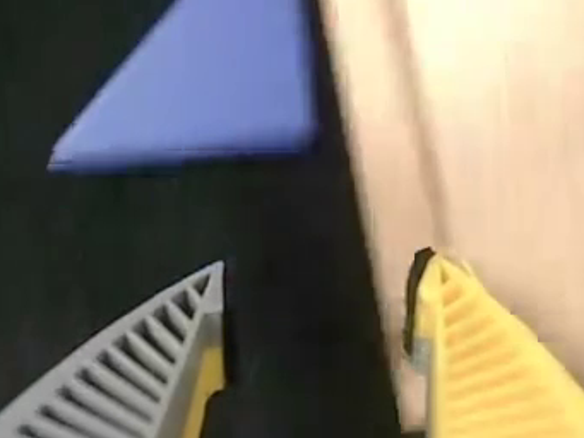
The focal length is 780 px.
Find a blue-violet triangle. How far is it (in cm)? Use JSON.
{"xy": [214, 67], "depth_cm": 13.5}
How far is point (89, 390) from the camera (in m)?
0.095
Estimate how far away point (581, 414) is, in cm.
9.2
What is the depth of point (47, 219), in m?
0.146
